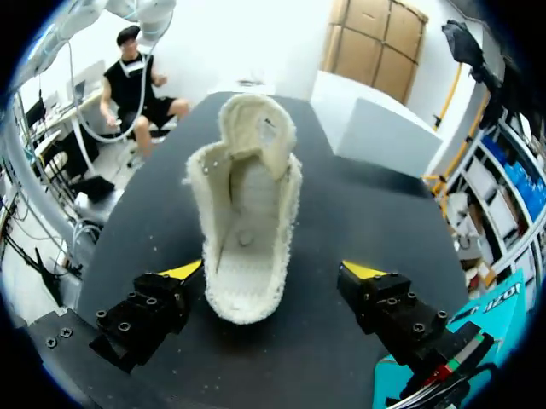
| estimated width of the shoe | 0.08 metres |
